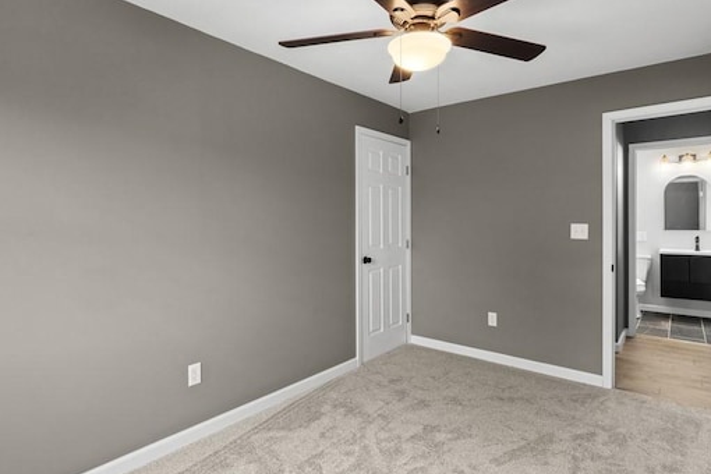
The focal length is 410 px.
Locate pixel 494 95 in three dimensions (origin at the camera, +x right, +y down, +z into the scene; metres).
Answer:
(1.26, -1.29, 3.72)

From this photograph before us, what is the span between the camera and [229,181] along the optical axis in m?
2.65

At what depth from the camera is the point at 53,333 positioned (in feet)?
6.32

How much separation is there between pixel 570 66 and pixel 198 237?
2.87 meters

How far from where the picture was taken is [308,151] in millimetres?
3207

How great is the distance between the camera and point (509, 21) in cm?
230

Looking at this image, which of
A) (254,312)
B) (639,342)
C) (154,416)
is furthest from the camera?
(639,342)

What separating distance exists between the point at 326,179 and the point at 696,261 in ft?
16.7

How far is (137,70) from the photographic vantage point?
2.18 m

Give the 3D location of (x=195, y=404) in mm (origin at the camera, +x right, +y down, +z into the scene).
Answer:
(-955, 1002, 2496)

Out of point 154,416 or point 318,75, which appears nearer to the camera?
point 154,416

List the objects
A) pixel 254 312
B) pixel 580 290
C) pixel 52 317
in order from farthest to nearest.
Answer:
pixel 580 290 > pixel 254 312 > pixel 52 317

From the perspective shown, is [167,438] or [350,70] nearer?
[167,438]

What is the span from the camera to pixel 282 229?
9.92ft

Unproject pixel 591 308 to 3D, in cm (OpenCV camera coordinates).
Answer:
(188, 57, 329)

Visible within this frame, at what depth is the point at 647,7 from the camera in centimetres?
215

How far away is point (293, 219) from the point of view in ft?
10.2

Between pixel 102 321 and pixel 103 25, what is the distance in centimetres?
148

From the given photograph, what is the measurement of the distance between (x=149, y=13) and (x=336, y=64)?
125cm

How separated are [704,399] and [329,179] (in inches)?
127

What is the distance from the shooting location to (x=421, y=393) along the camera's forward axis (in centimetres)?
313

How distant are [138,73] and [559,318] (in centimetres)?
350

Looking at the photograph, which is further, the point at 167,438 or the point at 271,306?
the point at 271,306
